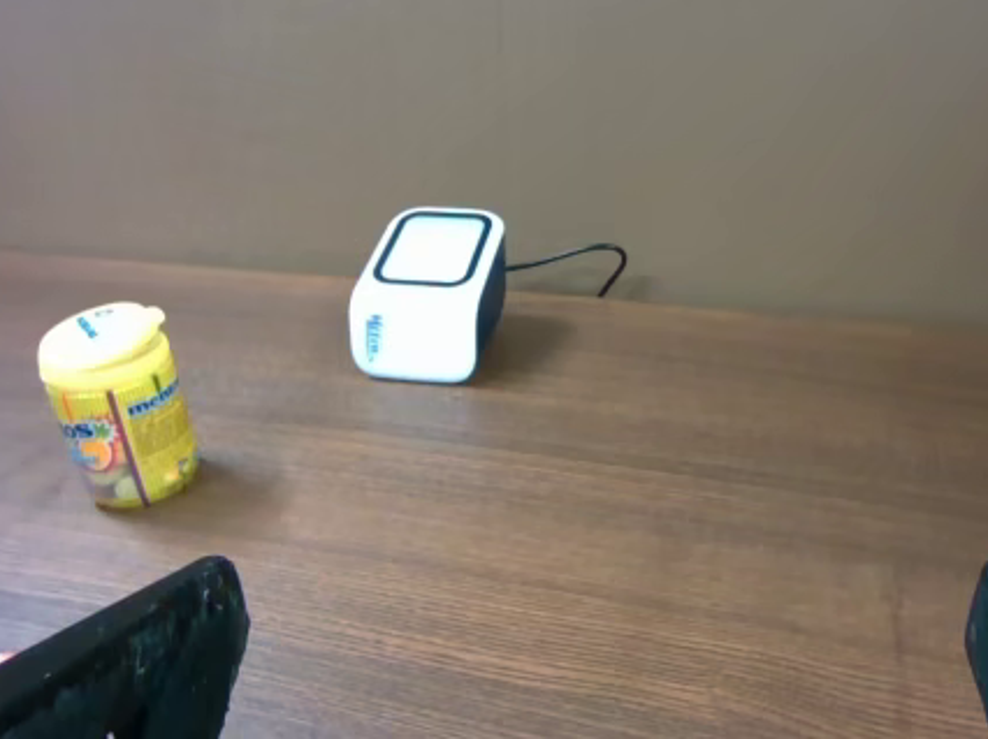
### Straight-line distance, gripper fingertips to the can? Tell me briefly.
14.2 in in a straight line.

